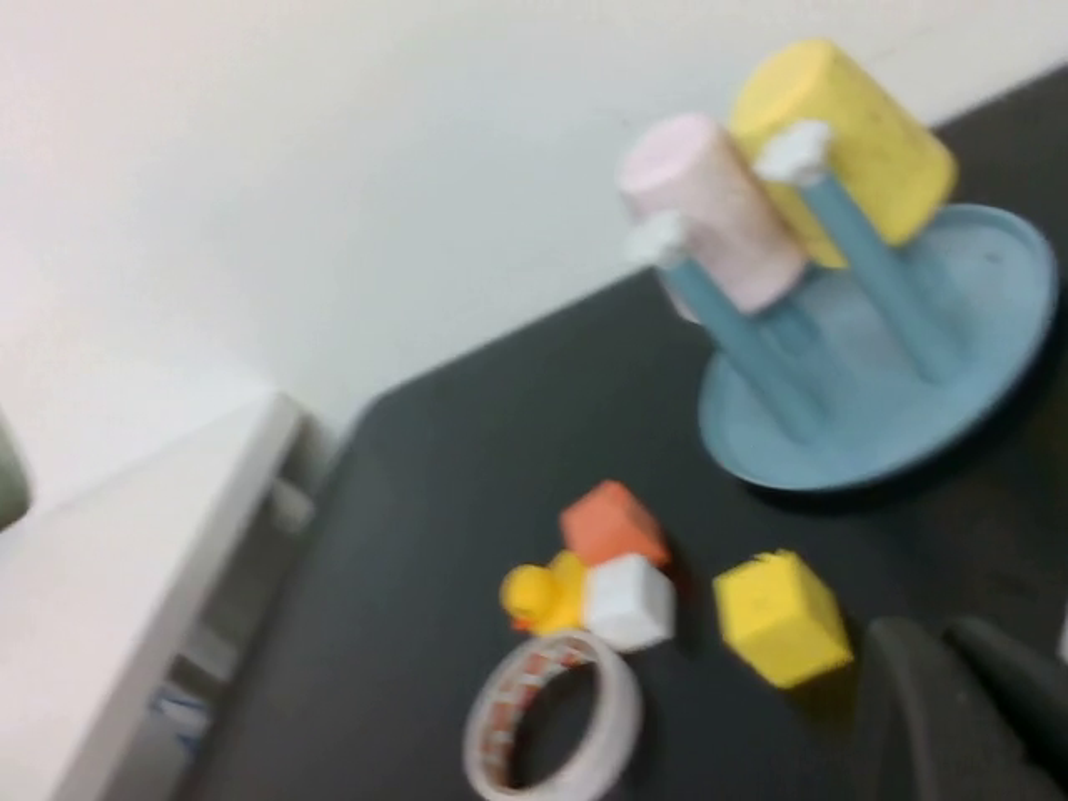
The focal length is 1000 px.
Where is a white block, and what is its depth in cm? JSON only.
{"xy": [629, 603], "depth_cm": 46.5}
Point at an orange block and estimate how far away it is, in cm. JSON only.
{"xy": [613, 523], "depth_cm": 50.6}
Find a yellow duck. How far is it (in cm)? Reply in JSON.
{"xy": [534, 591], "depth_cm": 52.5}
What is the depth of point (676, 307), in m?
0.67
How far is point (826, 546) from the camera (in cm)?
44.4
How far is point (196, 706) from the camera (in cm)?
88.3
